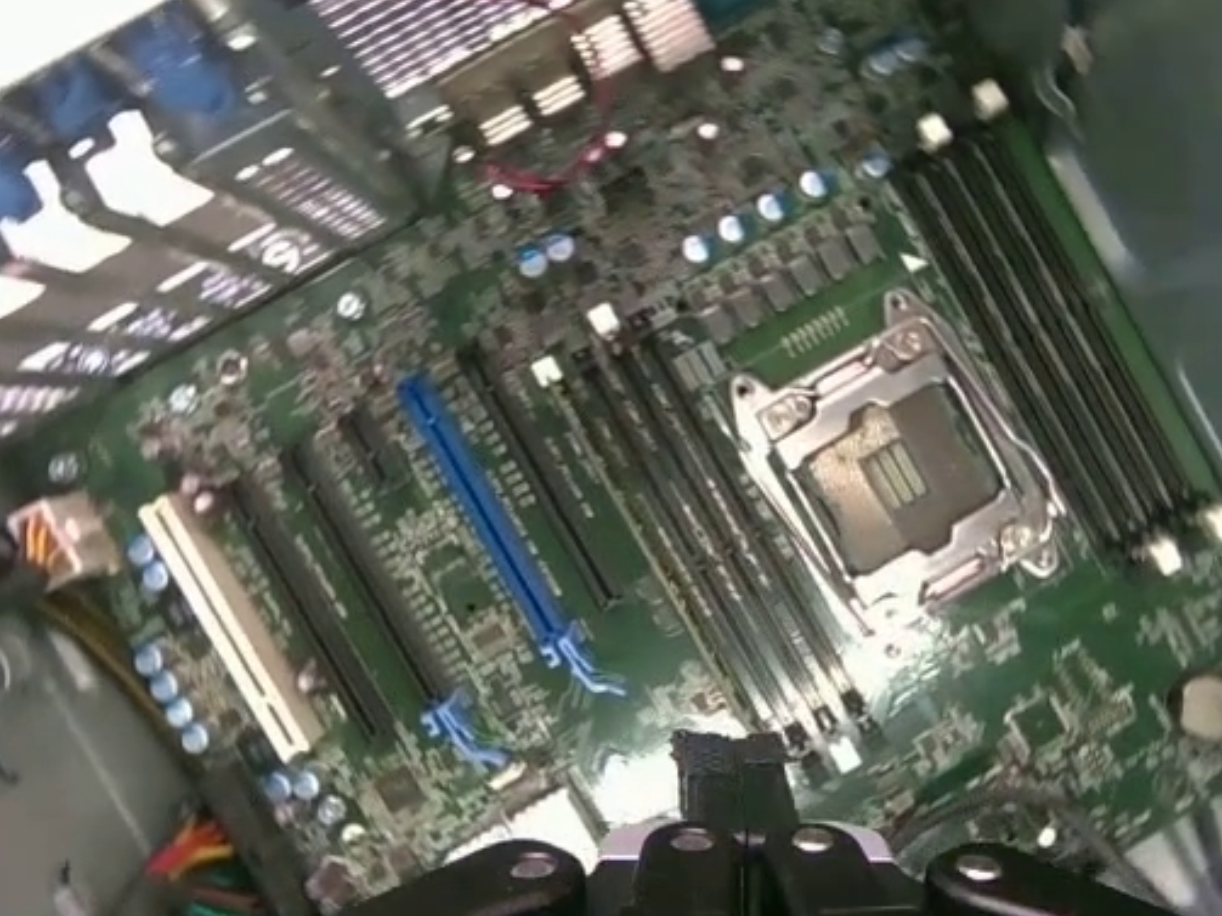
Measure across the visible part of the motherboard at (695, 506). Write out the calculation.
Physical size ~ 31.9 cm
Edge pixels: (208, 764), (1108, 289)
Size in the image = sqrt((1108 - 208)**2 + (764 - 289)**2) = 1018 px
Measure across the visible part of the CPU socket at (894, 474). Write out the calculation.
Physical size ~ 7.6 cm
Edge pixels: (797, 539), (997, 406)
Size in the image = sqrt((997 - 797)**2 + (539 - 406)**2) = 240 px
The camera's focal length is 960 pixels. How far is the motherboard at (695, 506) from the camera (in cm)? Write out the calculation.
Distance = focal length * physical size / size in the image = 960 * 31.9 / 1018 = 30.1 cm
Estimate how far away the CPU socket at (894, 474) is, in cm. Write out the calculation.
Distance = focal length * physical size / size in the image = 960 * 7.6 / 240 = 30.4 cm
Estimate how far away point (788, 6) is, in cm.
30.2
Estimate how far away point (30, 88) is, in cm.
16.9
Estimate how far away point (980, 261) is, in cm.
30.3
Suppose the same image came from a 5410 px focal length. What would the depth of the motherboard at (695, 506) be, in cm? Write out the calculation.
Distance = focal length * physical size / size in the image = 5410 * 31.9 / 1018 = 169.5 cm
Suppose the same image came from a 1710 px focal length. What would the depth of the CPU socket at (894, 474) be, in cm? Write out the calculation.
Distance = focal length * physical size / size in the image = 1710 * 7.6 / 240 = 54.1 cm
